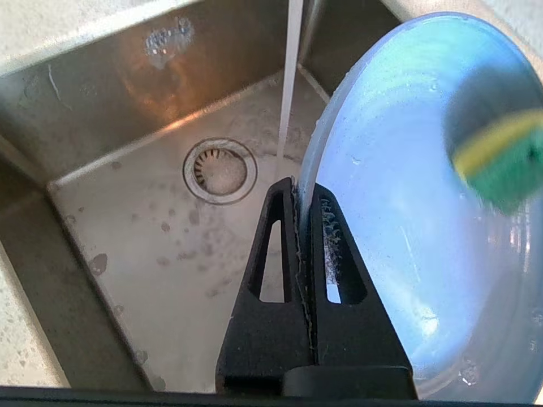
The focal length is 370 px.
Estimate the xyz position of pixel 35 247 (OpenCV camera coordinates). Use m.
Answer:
(-0.236, 0.044, 0.360)

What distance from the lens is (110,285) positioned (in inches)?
18.74

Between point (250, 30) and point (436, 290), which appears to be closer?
point (436, 290)

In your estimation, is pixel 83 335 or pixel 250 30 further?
pixel 250 30

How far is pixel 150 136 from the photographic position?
1.823 ft

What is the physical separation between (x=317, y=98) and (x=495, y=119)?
44.3 cm

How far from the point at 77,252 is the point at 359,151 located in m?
0.429

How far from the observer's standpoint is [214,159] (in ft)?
1.865

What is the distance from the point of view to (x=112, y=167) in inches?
21.04

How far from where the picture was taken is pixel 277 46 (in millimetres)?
568

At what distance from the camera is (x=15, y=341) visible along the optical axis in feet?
0.863

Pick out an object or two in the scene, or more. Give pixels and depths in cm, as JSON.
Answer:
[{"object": "sink", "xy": [135, 226], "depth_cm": 51.0}]

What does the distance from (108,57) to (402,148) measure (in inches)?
13.58

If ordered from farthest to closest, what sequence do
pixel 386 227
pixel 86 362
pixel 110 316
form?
pixel 110 316
pixel 86 362
pixel 386 227

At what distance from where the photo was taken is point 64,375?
262mm

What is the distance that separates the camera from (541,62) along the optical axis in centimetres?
46.6

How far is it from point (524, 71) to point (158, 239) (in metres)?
0.442

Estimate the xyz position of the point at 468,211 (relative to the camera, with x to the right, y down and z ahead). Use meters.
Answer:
(0.120, 0.005, 0.229)
